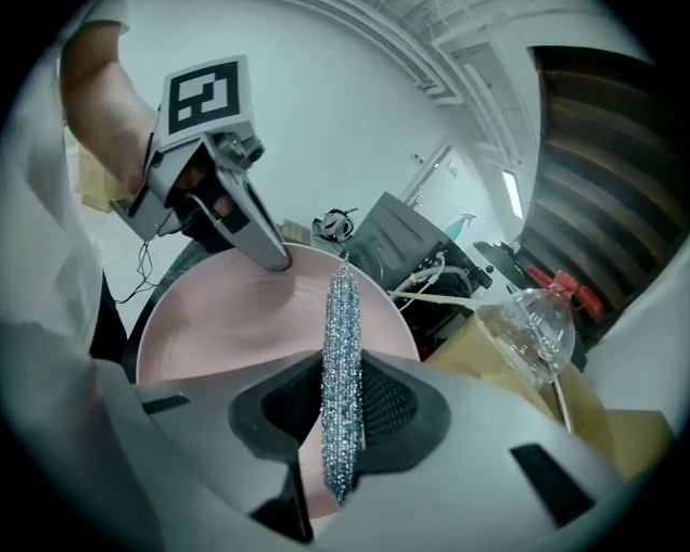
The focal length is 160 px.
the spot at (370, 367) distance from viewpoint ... 8 cm
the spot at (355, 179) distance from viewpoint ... 187 cm
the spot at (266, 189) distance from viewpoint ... 173 cm
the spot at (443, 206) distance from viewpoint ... 229 cm
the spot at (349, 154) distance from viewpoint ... 165 cm
